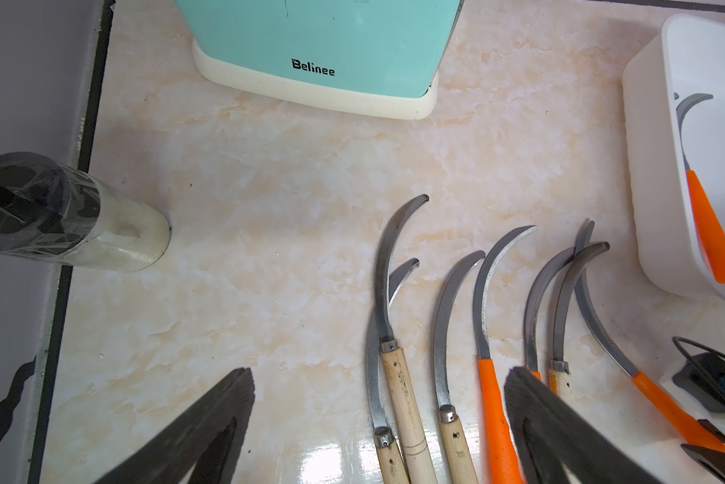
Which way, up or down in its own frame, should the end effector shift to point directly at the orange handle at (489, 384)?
down
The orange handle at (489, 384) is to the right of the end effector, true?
yes
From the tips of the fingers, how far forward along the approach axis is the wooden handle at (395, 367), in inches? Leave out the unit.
4.5
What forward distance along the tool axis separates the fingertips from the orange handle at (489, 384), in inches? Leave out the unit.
4.7
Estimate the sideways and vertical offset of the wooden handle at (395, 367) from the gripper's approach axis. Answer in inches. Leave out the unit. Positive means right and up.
0.7, -5.4
